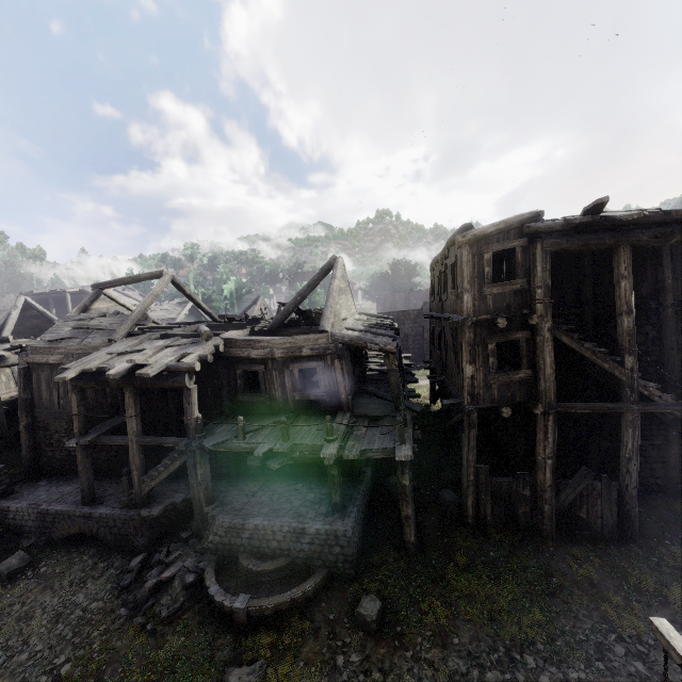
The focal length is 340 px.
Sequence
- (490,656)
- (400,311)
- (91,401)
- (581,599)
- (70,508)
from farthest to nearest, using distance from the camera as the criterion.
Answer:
(400,311) → (91,401) → (70,508) → (581,599) → (490,656)

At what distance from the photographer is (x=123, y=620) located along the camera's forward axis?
9703 mm

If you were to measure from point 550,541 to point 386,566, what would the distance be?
17.0ft

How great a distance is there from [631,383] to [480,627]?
26.2 feet

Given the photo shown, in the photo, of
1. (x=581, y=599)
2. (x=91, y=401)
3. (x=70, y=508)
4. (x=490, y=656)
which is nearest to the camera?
(x=490, y=656)

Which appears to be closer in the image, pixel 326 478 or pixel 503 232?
pixel 503 232

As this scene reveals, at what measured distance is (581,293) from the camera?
12.1 m

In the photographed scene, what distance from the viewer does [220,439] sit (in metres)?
11.3

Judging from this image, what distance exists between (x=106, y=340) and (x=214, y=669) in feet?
40.9

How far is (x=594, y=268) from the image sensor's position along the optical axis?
39.4ft

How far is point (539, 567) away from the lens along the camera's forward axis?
32.3 feet

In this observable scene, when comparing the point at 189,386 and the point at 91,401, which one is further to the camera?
the point at 91,401

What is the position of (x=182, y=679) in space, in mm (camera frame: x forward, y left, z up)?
(8188, 3800, -8124)

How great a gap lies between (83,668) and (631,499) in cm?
1580

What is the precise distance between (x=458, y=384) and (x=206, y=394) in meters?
9.85

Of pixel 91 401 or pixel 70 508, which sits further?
pixel 91 401

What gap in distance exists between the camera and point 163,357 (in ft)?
38.6

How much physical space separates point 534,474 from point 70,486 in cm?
1808

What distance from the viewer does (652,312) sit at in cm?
1189

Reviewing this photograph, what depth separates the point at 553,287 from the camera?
12.3 meters

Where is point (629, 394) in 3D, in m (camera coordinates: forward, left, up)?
(10.14, -8.57, -1.60)

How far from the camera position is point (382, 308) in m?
52.3

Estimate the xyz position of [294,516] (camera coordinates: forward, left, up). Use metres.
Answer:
(10.95, 1.49, -5.63)
